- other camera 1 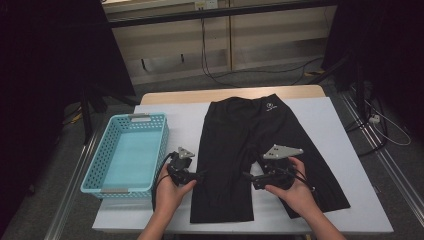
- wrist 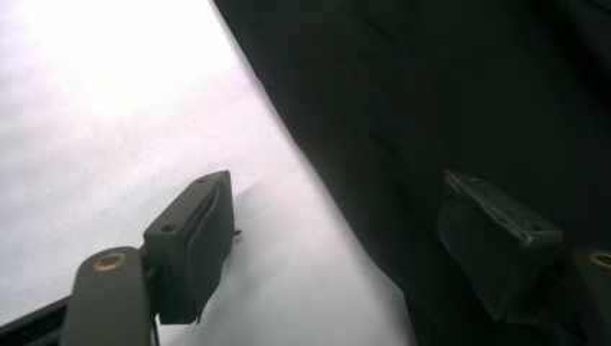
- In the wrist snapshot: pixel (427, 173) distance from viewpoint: 107 millimetres.
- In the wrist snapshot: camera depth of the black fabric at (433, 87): 130 millimetres.
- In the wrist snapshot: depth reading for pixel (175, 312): 64 millimetres.
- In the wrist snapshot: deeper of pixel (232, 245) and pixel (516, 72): Pixel (516, 72).
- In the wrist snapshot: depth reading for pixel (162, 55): 135 millimetres.
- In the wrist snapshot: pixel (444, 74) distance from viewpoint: 133 millimetres.
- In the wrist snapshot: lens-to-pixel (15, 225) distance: 105 millimetres.
